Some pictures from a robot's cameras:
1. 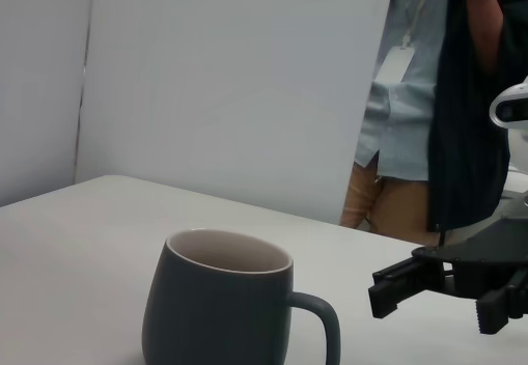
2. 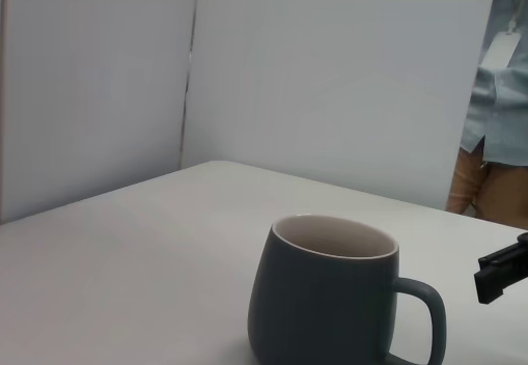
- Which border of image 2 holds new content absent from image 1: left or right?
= left
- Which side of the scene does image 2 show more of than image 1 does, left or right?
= left
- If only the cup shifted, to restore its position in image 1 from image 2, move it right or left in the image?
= left
